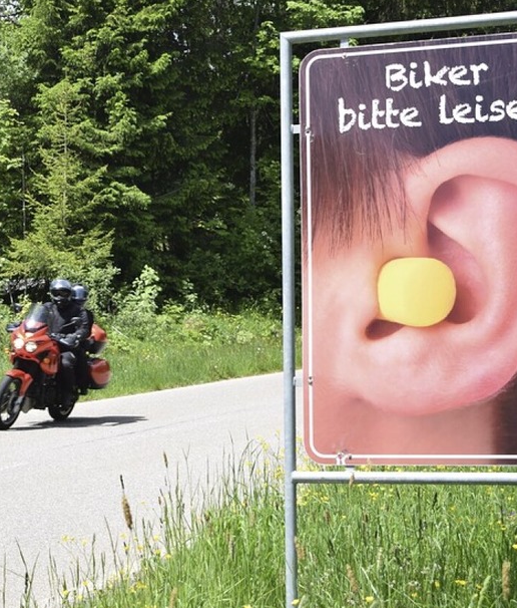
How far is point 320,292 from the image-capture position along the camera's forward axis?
13.2 ft

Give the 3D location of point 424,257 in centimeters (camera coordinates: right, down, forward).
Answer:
(55, -15, 394)

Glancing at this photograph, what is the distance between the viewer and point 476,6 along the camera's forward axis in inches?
1552

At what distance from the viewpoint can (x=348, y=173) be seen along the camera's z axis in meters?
4.01

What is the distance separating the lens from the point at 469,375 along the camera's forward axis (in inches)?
153

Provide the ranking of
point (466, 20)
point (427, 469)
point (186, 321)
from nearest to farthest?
point (466, 20), point (427, 469), point (186, 321)

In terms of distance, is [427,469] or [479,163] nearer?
[479,163]

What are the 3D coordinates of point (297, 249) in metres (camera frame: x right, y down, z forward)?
(1.18, -1.66, 36.14)

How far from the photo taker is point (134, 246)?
1267 inches

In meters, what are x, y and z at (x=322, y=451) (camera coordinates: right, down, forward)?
(0.22, 0.50, 4.03)

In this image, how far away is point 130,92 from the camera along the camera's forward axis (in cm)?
3263

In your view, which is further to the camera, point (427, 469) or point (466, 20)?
point (427, 469)

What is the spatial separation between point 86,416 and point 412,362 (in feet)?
34.9

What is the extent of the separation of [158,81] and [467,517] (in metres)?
28.5

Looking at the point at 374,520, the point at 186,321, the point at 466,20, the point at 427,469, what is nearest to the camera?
the point at 466,20

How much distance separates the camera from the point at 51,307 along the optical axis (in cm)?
1358

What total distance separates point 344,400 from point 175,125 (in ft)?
100

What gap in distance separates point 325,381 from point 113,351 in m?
20.9

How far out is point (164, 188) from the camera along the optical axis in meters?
34.2

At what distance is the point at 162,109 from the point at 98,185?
364cm

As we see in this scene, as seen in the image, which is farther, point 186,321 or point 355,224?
point 186,321

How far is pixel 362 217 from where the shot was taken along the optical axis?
399cm

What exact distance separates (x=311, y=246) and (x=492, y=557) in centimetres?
151
